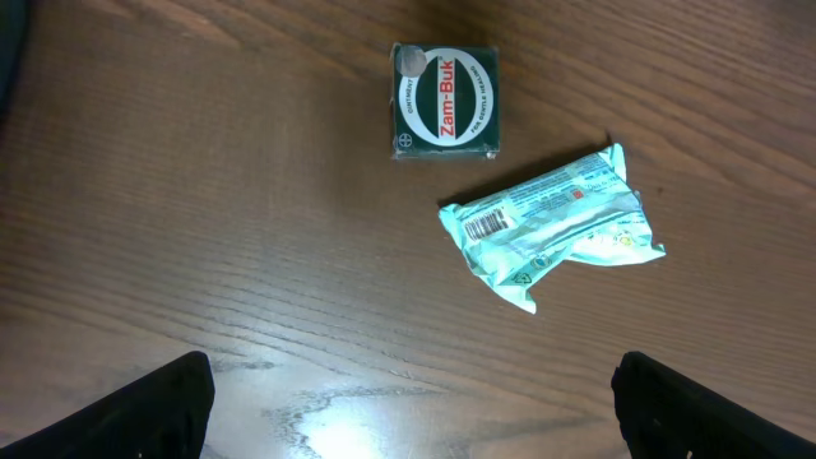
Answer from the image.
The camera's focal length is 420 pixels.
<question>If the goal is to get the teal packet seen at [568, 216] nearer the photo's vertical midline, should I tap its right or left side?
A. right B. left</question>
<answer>A</answer>
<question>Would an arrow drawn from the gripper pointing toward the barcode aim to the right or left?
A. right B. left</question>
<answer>A</answer>
